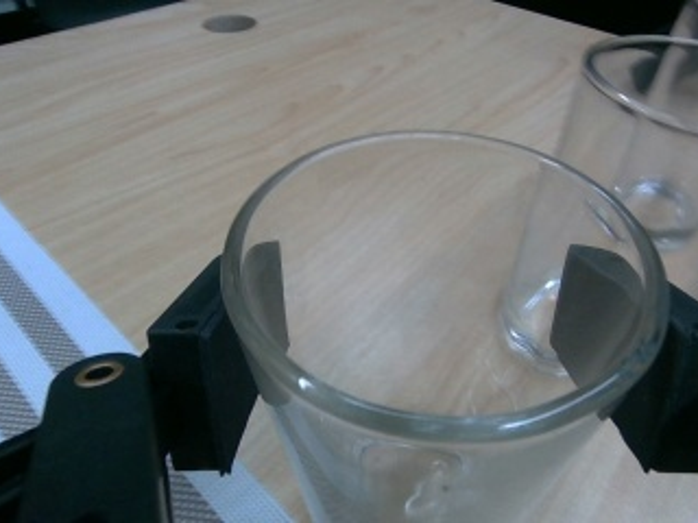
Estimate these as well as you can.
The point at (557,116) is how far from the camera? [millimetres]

320 millimeters

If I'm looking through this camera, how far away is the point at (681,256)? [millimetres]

125 millimeters

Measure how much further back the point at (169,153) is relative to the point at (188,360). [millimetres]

214 millimeters

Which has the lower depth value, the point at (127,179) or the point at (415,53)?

The point at (127,179)

